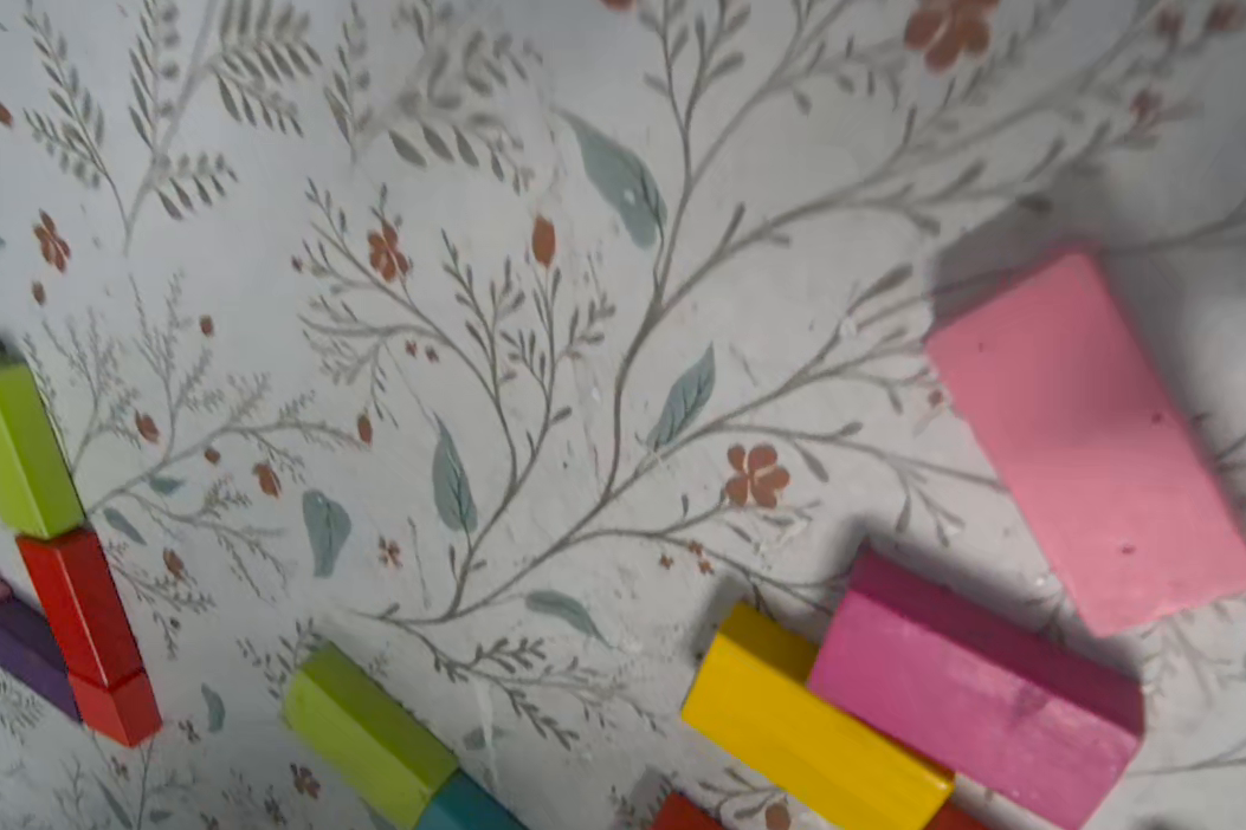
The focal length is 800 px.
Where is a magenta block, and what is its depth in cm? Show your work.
Position in the image: (924, 665)
Edges: (943, 762), (1013, 623)
Span in the image = sqrt((1013 - 943)^2 + (762 - 623)^2) = 156 px
True span ≈ 3.1 cm
Distance from the camera = focal length * true span / span in the image = 800 * 3.1 / 156 = 15.9 cm
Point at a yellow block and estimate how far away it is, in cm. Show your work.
Position in the image: (750, 704)
Edges: (706, 654), (935, 812)
Span in the image = sqrt((935 - 706)^2 + (812 - 654)^2) = 278 px
True span ≈ 6.0 cm
Distance from the camera = focal length * true span / span in the image = 800 * 6.0 / 278 = 17.3 cm
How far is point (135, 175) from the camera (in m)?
0.230
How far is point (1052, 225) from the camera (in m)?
0.137
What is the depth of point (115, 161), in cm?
23.1
